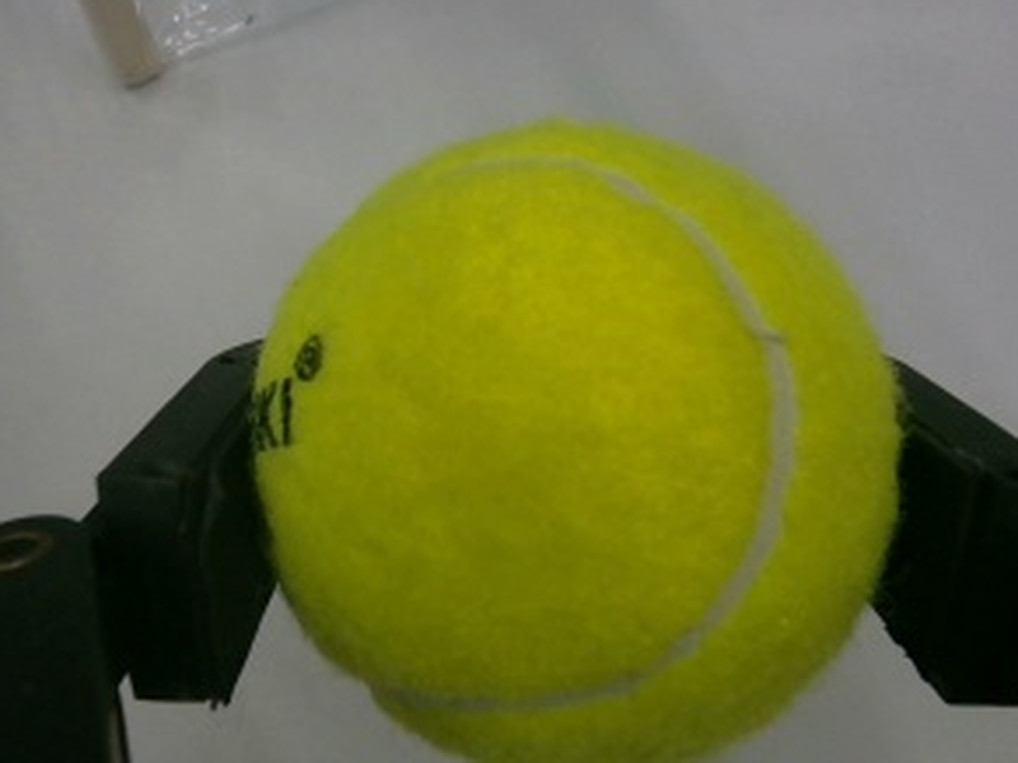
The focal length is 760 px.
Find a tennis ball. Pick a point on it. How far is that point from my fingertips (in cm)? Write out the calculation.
Where the fingertips would meet: at (545, 386), depth ≈ 11.2 cm
Tennis ball: at (575, 407), depth ≈ 5.9 cm
Ahead = object depth - fingertip depth = 5.9 - 11.2 = -5.3 cm
Right of the fingertips ≈ -0.2 cm
Down from the fingertips ≈ -0.1 cm
Straight-line distance = √(ahead² + right² + down²) = √((-5.3)² + (-0.2)² + (-0.1)²) = 5.3 cm
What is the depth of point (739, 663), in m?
0.059
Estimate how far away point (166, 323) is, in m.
0.169
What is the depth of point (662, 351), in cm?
6.0
